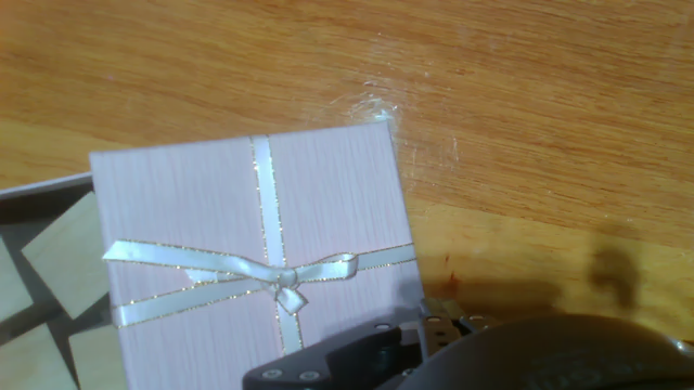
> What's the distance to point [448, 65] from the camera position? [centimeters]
Around 30.4 cm.
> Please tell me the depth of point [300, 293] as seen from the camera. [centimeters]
Around 24.0 cm.
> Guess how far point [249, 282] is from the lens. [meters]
Around 0.230 m.
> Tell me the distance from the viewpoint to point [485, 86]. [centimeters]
Around 30.2 cm.
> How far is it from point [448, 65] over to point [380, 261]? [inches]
Around 5.2 in.
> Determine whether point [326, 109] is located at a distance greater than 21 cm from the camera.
Yes.
